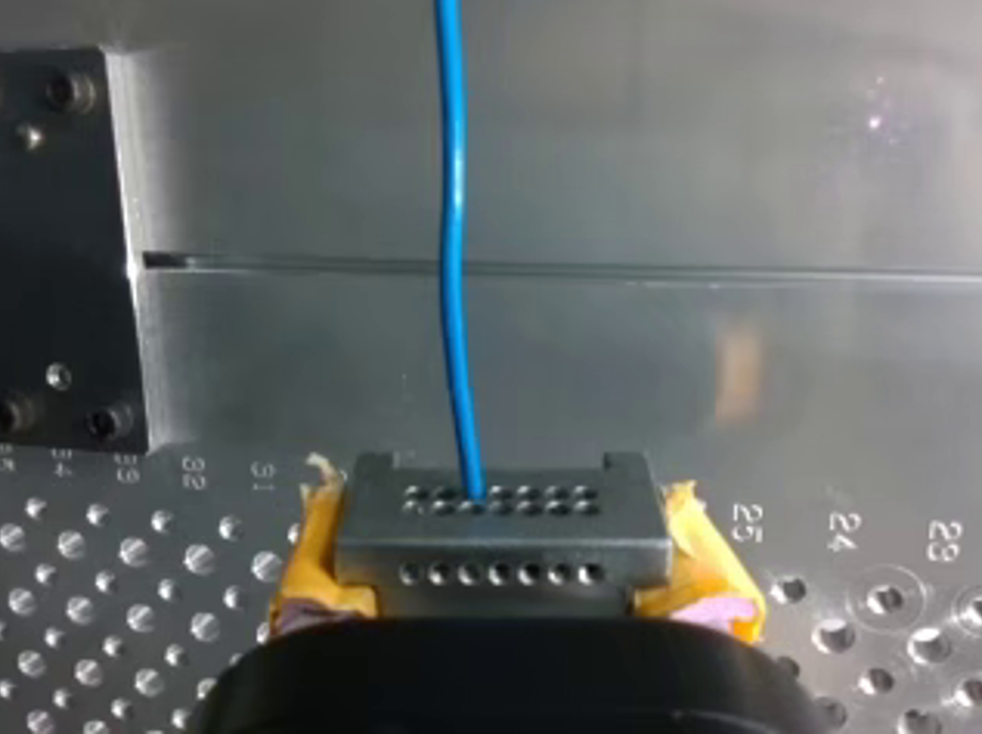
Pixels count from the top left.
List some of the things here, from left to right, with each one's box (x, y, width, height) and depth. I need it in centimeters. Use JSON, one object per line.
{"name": "black bolt", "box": [46, 71, 50, 44], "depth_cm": 21.7}
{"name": "black bolt", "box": [87, 406, 46, 37], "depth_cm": 24.1}

